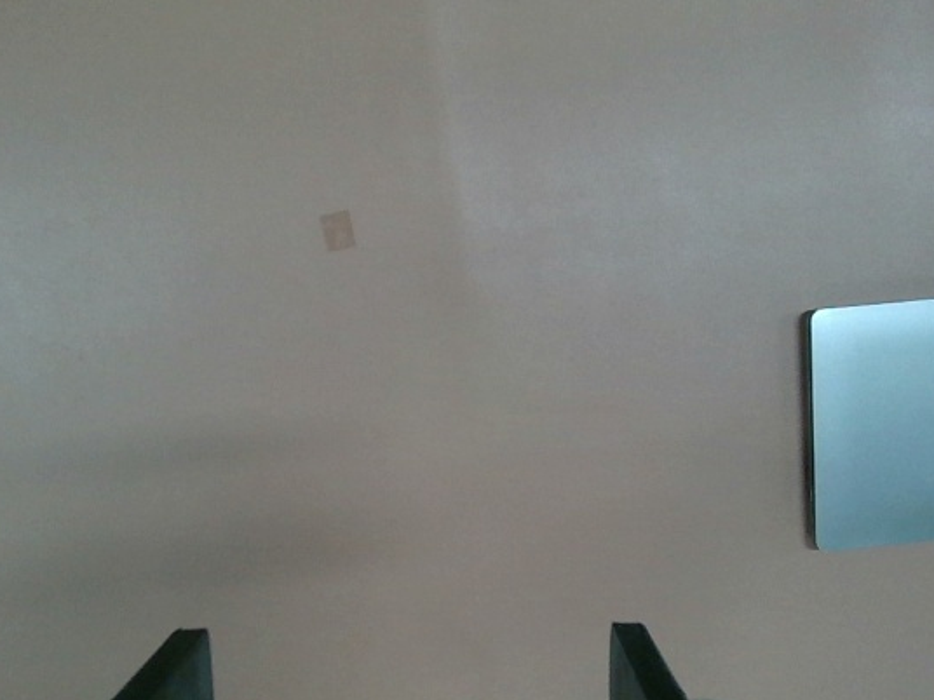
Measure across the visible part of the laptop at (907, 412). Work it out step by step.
True span ≈ 20.9 cm
Opposite edges: (906, 301), (910, 540)
Span in the image = √((910 - 906)² + (540 - 301)²) = 239 px
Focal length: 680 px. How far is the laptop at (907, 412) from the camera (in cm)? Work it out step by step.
Distance = focal length · true span / span in the image = 680 · 20.9 / 239 = 59.5 cm
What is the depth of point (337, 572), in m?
0.578
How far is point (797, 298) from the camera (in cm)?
56.5
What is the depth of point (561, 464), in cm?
57.4
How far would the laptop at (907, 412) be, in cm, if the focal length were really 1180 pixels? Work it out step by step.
Distance = focal length · true span / span in the image = 1180 · 20.9 / 239 = 103.2 cm
